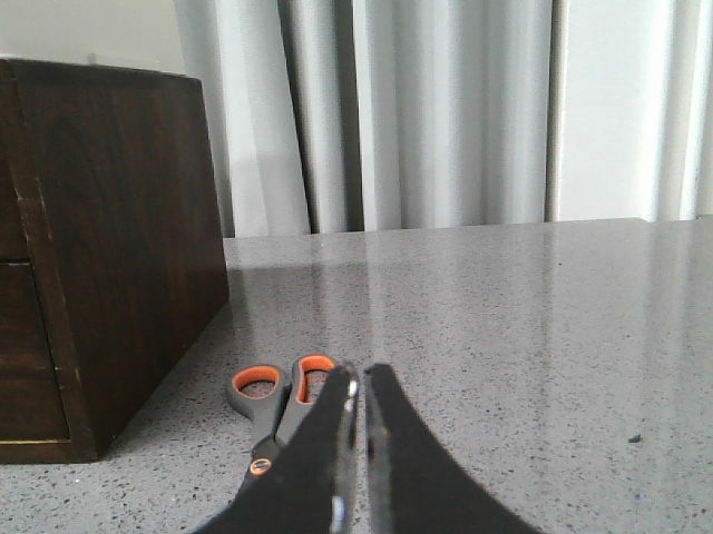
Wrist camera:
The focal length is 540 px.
Input: In which horizontal direction in the image must the scissors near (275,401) be moved to line up with the gripper?
Output: right
Input: The gripper won't move. Which way, right or left in this image, does the drawer near (30,403) have to travel to get in line with it?
Output: right
